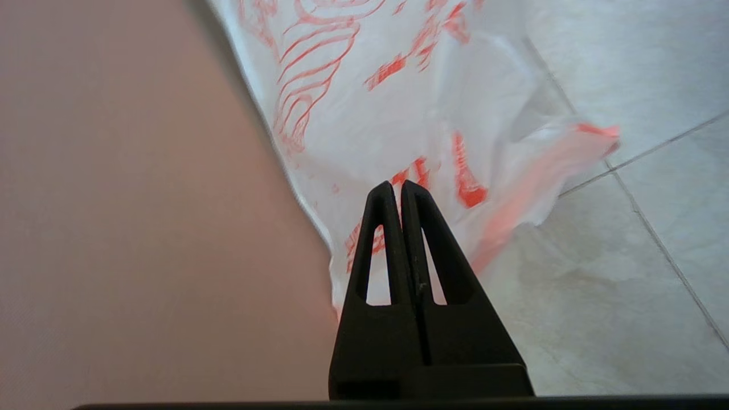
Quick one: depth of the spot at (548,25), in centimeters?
38.1 cm
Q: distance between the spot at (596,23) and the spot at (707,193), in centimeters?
19.5 cm
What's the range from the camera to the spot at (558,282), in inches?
16.5 in
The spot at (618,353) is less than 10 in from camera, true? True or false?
false
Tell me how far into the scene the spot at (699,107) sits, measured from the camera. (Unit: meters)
0.345 m
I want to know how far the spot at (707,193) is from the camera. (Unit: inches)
14.0 in
